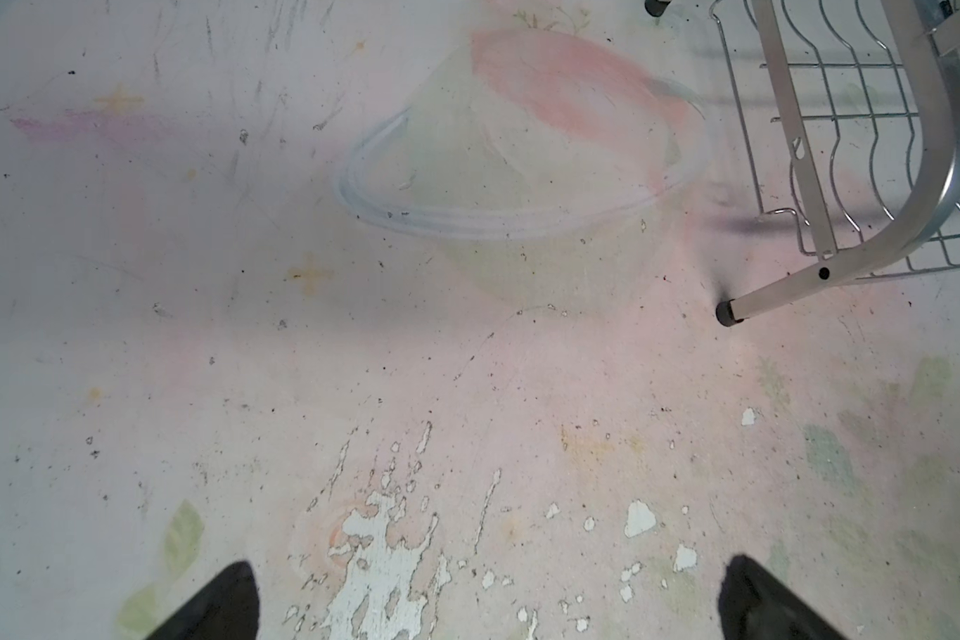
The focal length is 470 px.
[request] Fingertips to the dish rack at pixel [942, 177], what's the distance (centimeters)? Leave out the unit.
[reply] 22.6
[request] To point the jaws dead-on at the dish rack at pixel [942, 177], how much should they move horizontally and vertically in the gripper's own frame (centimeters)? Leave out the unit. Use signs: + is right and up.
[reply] (18.2, 4.3)
